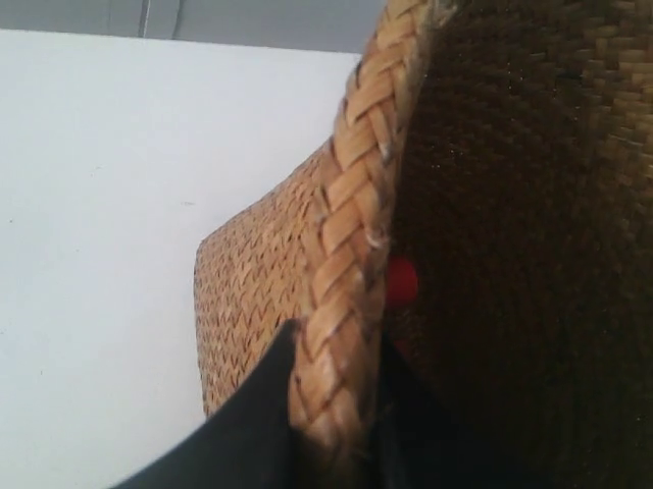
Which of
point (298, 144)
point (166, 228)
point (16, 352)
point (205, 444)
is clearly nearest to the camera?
point (205, 444)

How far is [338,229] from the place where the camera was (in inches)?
3.23

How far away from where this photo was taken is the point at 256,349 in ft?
0.514

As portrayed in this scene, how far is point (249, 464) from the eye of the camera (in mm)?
64

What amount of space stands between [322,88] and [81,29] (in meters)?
0.212

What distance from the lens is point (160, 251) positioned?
1.197 ft

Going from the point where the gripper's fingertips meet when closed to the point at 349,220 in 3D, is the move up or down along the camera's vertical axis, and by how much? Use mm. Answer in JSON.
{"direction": "up", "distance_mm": 32}

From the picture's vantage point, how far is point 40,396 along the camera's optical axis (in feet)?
0.995

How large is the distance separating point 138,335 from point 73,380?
4.5 cm

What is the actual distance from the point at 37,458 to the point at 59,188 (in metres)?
0.173

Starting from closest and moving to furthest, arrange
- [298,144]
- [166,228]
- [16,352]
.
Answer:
[16,352], [166,228], [298,144]

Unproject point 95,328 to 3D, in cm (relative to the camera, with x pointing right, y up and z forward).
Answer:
(-14.9, -6.9, 32.9)

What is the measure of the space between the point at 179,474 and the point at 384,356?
1.76 inches

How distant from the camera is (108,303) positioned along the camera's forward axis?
1.108 ft

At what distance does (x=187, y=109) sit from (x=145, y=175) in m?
0.073

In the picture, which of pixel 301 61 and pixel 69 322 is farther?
pixel 301 61

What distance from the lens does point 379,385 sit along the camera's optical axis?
85mm

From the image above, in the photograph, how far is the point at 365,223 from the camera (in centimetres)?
8.2

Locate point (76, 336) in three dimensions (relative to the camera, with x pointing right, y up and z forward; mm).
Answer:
(-158, -73, 323)

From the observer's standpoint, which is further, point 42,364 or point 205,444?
point 42,364

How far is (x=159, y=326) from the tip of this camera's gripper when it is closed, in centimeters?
25.6

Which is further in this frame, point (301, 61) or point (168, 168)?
point (301, 61)

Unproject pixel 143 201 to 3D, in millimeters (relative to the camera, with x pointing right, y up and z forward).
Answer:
(-135, 15, 374)

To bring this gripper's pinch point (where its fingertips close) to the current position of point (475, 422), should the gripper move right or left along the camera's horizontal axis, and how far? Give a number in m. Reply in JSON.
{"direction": "right", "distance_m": 0.066}

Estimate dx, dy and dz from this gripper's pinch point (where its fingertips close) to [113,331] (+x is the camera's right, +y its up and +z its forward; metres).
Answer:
(-0.140, -0.040, 0.213)

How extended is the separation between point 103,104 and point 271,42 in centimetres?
17.7

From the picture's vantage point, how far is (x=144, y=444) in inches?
12.41
